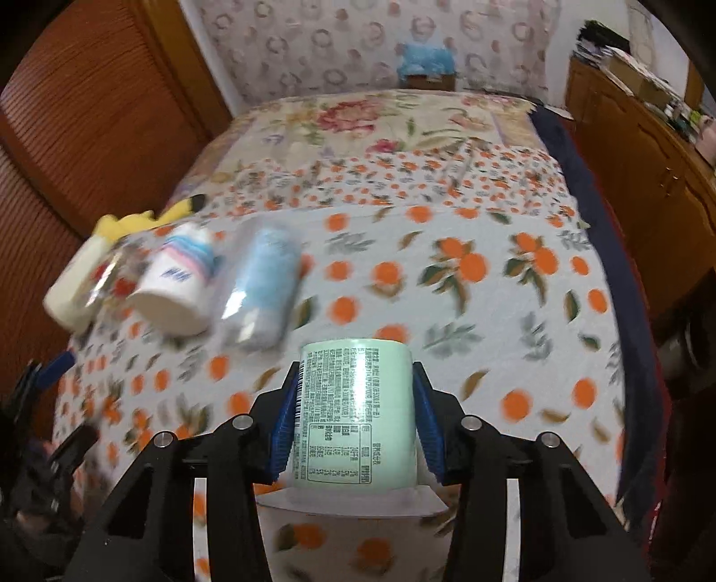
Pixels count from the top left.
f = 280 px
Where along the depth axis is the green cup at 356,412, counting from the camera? Its depth is about 3 in.
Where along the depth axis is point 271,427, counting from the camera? Its depth is about 3 in.
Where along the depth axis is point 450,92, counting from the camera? Its depth is about 36 in.
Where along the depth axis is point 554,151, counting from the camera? Its depth is about 25 in.
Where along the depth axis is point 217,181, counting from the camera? Its depth is about 30 in.
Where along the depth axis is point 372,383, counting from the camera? Its depth is about 4 in.
